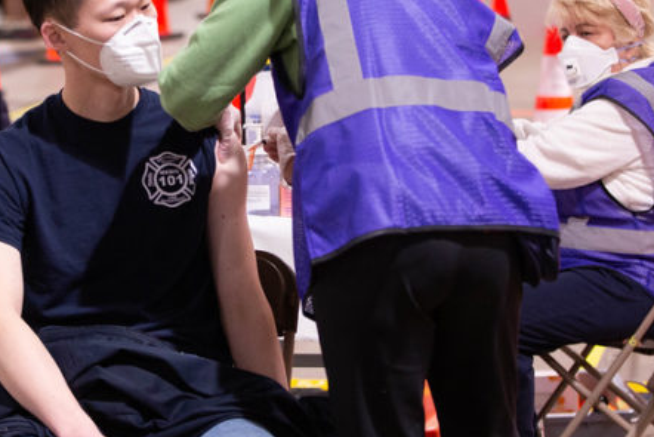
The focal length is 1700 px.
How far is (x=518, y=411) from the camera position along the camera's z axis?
3.99 meters

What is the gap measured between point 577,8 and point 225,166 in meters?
1.43

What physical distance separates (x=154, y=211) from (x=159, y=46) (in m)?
0.30

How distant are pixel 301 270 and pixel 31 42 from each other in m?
12.5

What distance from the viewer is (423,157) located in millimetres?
2738

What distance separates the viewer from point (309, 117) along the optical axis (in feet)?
9.25

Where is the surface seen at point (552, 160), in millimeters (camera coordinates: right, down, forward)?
(523, -135, 3992)

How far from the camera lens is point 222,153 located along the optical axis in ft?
10.4

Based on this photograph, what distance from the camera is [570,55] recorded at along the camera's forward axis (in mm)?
4284

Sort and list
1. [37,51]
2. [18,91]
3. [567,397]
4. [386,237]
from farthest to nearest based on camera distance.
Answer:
1. [37,51]
2. [18,91]
3. [567,397]
4. [386,237]

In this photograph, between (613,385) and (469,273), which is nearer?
(469,273)

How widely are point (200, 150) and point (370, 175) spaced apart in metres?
0.52

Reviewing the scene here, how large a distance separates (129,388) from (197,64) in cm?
57

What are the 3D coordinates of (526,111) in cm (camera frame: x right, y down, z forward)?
(124, -66, 1067)

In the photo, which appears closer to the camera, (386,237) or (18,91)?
(386,237)

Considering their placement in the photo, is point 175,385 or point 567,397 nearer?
point 175,385

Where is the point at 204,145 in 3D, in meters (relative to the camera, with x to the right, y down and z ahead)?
(-0.23, -0.13, 3.16)

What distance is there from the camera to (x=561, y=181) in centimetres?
400

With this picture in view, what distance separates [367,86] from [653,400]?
78 cm

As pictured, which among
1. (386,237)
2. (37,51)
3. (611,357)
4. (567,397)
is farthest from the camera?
(37,51)

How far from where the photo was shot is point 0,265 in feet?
9.66

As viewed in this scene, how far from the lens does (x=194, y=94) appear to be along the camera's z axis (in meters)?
2.84

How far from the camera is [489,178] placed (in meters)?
2.76
